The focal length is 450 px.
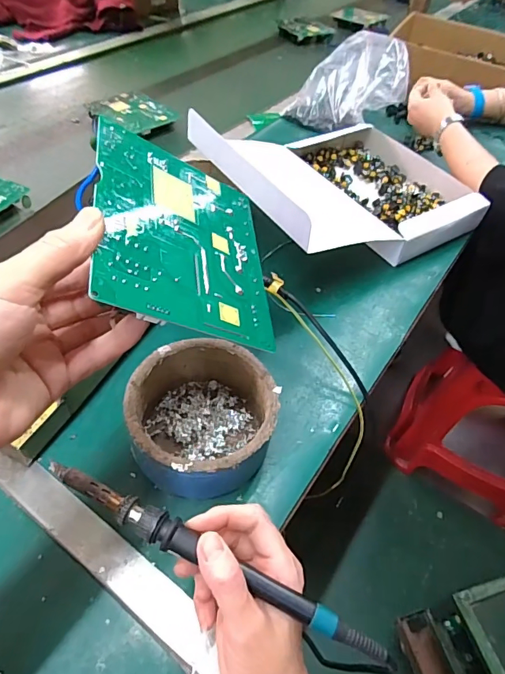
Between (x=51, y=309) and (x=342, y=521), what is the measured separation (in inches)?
55.48

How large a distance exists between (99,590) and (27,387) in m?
0.206

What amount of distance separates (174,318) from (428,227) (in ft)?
1.514

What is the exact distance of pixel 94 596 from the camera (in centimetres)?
32.5

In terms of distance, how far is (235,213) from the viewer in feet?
1.000

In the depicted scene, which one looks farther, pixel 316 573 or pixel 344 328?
pixel 316 573

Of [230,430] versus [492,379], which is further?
[492,379]

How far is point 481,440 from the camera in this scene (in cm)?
141.7

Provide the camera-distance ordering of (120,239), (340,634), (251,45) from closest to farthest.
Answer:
1. (120,239)
2. (340,634)
3. (251,45)

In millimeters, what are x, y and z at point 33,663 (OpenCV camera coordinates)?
(-147, 219, 301)

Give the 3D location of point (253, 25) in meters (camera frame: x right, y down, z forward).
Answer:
(0.002, -0.820, 1.181)

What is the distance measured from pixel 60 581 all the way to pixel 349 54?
92.5cm

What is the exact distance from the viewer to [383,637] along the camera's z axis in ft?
3.349

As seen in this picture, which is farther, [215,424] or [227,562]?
[215,424]

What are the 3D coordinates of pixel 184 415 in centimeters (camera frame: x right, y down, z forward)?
(-6.4, 7.3, 41.7)

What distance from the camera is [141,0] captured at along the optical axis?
112.0 centimetres

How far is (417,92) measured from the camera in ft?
2.557

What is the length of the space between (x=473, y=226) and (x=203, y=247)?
1.675 feet

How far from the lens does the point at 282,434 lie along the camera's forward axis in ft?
1.382

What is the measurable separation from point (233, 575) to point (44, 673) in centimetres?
15.7

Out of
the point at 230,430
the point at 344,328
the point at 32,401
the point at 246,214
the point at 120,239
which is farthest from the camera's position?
the point at 344,328

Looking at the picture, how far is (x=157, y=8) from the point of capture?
46.32 inches

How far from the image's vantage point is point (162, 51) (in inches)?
41.35
